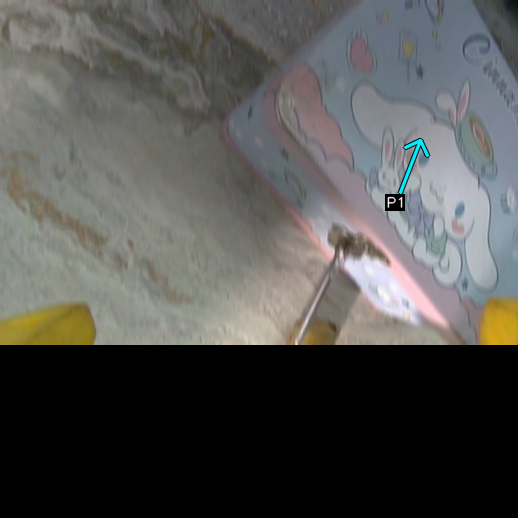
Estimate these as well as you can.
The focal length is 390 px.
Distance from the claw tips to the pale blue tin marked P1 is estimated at 12 centimeters.
